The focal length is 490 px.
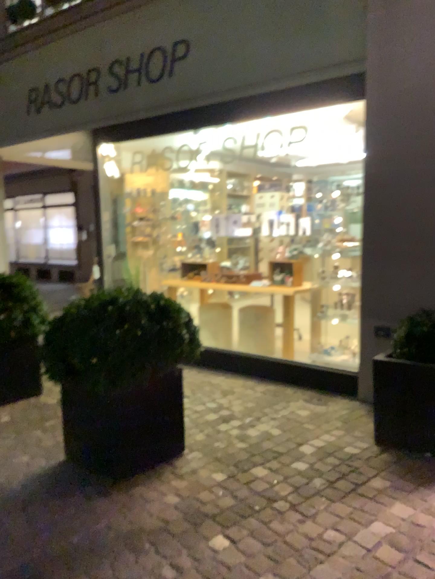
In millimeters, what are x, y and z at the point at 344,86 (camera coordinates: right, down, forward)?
(924, -1428, 3512)

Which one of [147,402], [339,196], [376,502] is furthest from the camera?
[339,196]

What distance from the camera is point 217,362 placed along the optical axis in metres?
4.55

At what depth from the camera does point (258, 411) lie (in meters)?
3.40

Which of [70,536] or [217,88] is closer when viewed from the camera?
[70,536]

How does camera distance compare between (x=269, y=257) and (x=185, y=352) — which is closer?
(x=185, y=352)

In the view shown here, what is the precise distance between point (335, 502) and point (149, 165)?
3638 mm

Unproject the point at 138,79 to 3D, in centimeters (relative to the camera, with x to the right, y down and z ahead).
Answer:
(-77, -200, 475)

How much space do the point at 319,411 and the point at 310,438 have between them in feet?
1.46

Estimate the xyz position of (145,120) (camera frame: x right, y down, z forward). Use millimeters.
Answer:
(-697, -1592, 4730)

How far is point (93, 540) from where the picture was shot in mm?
2023

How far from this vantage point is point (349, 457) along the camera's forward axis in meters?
2.67

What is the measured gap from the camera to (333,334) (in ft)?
15.4

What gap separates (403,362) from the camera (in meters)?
2.68

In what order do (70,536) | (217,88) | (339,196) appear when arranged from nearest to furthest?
(70,536)
(217,88)
(339,196)

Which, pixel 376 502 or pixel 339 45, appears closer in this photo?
pixel 376 502

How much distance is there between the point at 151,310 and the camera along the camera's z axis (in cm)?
250

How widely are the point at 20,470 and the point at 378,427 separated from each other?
2042 mm

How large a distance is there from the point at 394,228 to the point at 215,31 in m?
2.29

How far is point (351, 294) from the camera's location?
174 inches

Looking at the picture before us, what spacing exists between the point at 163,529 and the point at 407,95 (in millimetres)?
2927

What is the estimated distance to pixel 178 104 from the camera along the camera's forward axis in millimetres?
4410

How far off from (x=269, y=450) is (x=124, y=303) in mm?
1195
